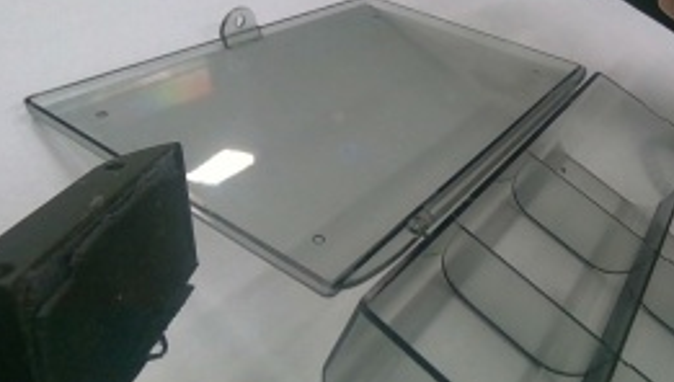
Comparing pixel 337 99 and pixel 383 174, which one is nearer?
pixel 383 174

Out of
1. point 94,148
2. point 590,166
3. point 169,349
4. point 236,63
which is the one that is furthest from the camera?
point 590,166

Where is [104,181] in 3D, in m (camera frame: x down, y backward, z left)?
(-0.001, -0.077, 0.030)

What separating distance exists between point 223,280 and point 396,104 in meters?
0.122

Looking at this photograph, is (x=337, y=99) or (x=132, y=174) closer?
(x=132, y=174)

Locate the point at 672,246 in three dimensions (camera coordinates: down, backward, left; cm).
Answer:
(2.6, -24.3, -15.5)

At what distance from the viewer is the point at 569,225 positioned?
0.231 metres

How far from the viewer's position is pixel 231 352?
156mm

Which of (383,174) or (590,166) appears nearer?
(383,174)

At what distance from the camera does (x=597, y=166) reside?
269 mm

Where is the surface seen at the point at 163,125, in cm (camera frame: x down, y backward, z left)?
(-2.3, -20.2, 5.9)

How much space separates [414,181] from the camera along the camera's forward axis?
0.221 m

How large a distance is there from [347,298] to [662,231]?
14.8 cm

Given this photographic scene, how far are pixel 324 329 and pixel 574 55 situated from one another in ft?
0.909

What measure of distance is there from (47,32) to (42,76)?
2.5cm

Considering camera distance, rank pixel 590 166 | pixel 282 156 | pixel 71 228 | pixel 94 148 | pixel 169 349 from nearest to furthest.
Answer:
pixel 71 228 < pixel 169 349 < pixel 94 148 < pixel 282 156 < pixel 590 166

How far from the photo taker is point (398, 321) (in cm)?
17.6

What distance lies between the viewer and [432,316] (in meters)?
0.180

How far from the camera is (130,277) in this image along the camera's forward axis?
74mm

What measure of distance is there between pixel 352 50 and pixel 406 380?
0.539 feet

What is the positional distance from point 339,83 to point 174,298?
179 mm

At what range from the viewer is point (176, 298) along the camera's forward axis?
8.5cm

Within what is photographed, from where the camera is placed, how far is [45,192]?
0.172m
